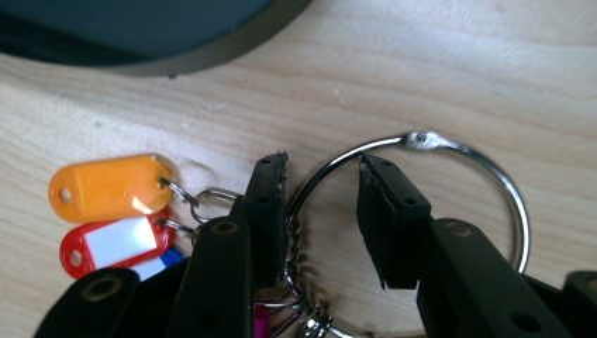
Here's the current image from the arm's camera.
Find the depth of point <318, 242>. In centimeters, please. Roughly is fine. Approximately 12 cm.
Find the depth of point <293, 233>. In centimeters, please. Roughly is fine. Approximately 11 cm.
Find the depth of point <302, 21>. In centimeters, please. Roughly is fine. Approximately 10 cm.
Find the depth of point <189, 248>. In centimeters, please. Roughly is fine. Approximately 12 cm.
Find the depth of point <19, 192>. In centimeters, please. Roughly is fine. Approximately 12 cm.
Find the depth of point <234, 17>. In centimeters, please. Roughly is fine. Approximately 10 cm.
